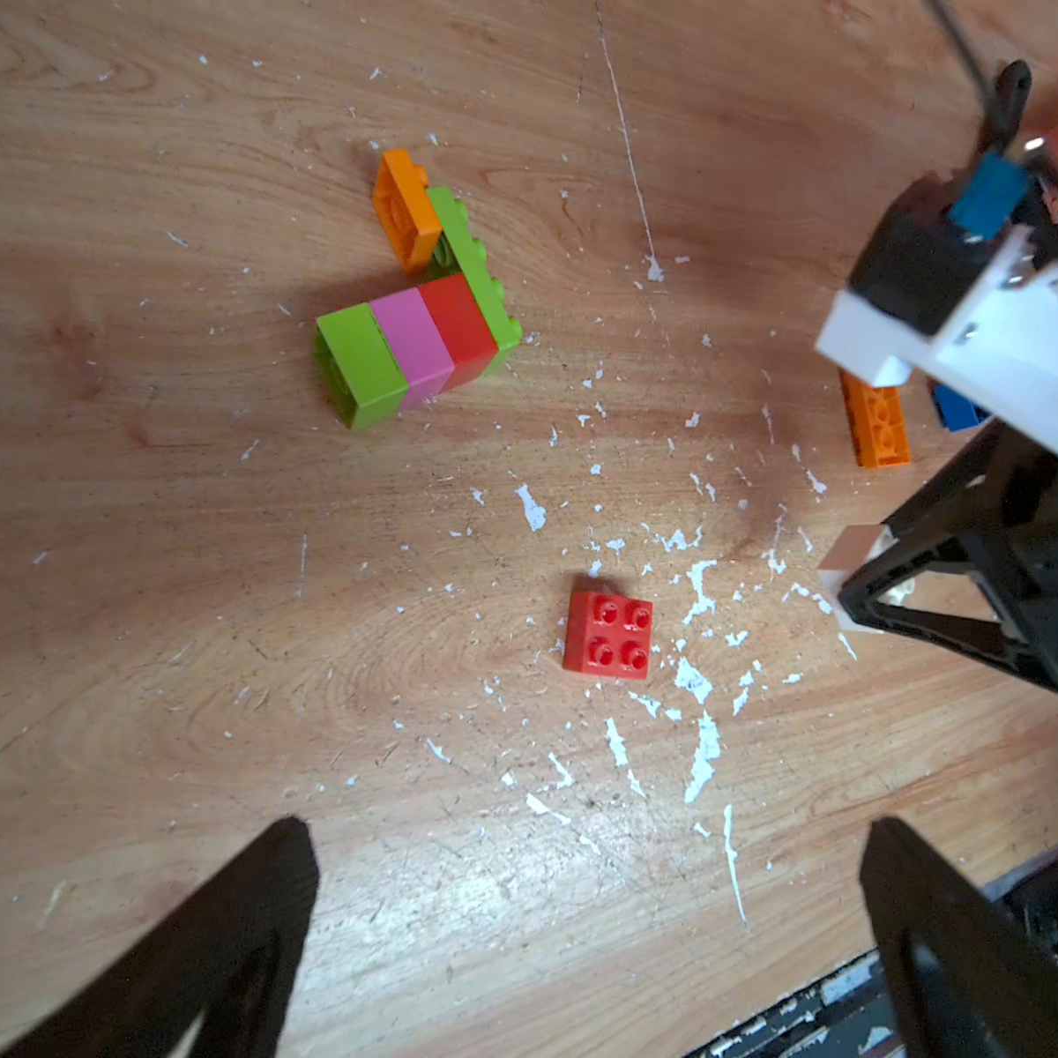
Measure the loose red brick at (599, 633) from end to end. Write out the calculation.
Actual span: about 3.7 cm
Opposite edges: (567, 630), (651, 640)
Span in the image = sqrt((651 - 567)^2 + (640 - 630)^2) = 85 px
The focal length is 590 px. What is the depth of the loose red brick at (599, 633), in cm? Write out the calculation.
Depth = focal length * actual span / span in the image = 590 * 3.7 / 85 = 25.7 cm
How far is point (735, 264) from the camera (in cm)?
34.0
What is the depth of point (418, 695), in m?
0.231
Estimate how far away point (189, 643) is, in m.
0.200
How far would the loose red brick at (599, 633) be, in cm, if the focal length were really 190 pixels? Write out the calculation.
Depth = focal length * actual span / span in the image = 190 * 3.7 / 85 = 8.3 cm
